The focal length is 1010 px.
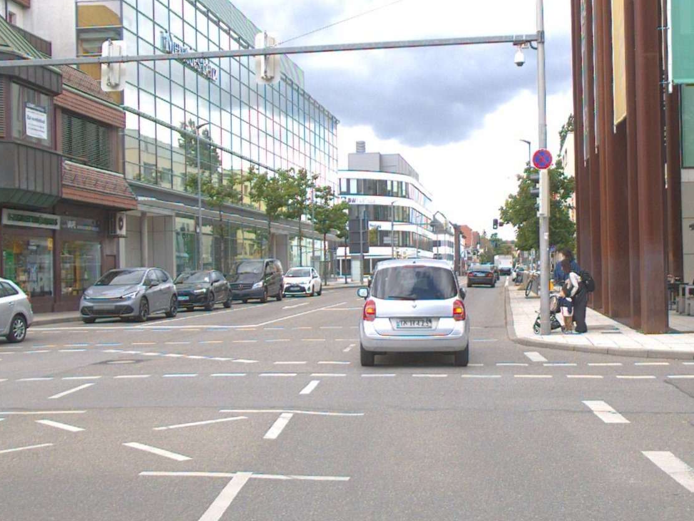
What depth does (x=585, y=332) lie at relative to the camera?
1981 centimetres

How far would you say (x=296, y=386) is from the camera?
12.6 metres

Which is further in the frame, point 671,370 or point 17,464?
point 671,370

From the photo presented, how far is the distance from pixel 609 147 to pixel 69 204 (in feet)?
65.7

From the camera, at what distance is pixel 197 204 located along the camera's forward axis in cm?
6091

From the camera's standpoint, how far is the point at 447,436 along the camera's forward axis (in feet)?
29.3

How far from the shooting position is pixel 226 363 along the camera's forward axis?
629 inches

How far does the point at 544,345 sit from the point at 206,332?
9.24m

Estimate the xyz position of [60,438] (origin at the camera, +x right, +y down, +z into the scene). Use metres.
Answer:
(-2.54, 1.51, 9.18)

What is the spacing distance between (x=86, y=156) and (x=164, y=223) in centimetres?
1899

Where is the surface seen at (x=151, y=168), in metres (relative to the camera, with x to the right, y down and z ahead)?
(-10.01, -4.50, 52.73)

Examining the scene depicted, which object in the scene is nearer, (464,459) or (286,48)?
(464,459)

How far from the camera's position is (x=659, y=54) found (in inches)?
759

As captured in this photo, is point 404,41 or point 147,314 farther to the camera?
point 147,314

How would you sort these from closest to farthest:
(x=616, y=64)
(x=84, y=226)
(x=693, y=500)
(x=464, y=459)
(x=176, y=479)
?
1. (x=693, y=500)
2. (x=176, y=479)
3. (x=464, y=459)
4. (x=616, y=64)
5. (x=84, y=226)

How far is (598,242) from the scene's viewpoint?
29.6 metres

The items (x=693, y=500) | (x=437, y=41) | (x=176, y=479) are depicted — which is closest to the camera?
(x=693, y=500)

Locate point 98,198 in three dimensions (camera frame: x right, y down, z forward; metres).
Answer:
(-8.83, -2.10, 36.66)

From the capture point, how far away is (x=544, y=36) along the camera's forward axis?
20246 millimetres

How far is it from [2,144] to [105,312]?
567 centimetres

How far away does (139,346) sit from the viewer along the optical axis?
20.5 metres

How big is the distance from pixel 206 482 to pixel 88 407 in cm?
462

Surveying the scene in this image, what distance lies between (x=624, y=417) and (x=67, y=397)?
6.54 m
